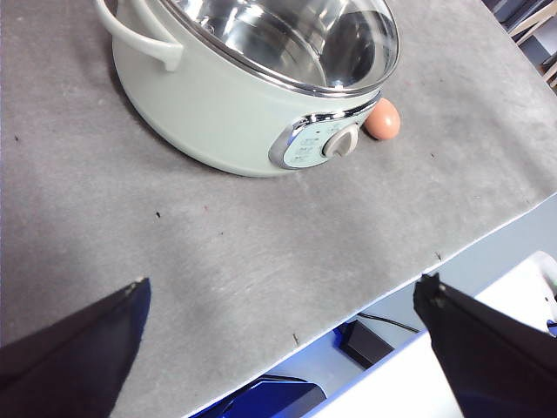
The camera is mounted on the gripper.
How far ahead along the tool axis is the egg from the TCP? 0.391 metres
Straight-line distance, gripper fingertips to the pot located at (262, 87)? 0.183 metres
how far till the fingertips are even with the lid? 0.380 metres
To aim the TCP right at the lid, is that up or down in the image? Up
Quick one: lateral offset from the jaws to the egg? 0.122 metres to the right
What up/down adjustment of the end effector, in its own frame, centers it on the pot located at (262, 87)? 0.055 metres up
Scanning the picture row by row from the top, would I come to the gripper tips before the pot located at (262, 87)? No
